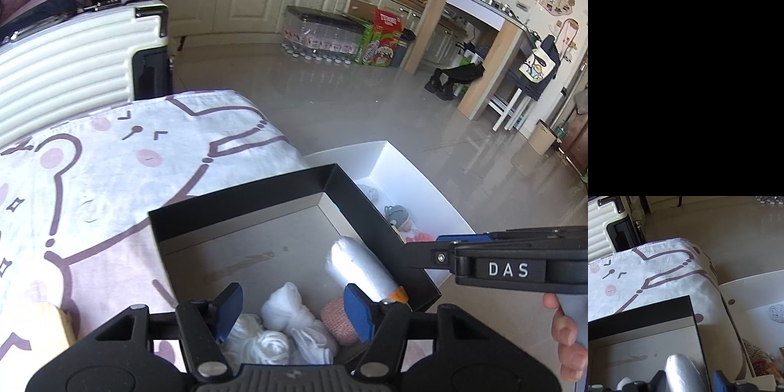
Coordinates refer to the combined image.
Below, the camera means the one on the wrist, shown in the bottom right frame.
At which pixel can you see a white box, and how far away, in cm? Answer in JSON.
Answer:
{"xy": [765, 276], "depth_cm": 46.4}

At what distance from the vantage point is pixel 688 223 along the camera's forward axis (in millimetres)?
1047

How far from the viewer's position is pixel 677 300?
27.7cm

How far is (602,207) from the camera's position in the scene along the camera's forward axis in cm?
45.8

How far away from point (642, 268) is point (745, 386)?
16.71 inches

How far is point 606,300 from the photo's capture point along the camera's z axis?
1.357 ft

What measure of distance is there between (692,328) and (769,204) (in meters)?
1.188

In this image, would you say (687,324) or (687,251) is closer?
(687,324)

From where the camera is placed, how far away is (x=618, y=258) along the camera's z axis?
1.722 feet

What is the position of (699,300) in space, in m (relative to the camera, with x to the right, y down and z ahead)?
(0.026, 0.011, 0.361)

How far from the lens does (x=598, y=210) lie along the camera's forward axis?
461mm

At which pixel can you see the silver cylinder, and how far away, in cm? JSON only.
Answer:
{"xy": [687, 380], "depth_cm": 21.2}

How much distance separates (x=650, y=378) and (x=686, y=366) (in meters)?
0.075

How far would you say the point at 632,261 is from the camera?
0.504 metres

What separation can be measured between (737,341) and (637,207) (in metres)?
0.555

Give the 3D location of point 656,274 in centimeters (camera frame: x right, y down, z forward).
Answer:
(-6.6, -4.4, 43.5)

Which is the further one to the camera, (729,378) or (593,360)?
(593,360)

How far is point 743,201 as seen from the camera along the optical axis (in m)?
1.197

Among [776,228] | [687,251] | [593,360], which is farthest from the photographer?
[776,228]
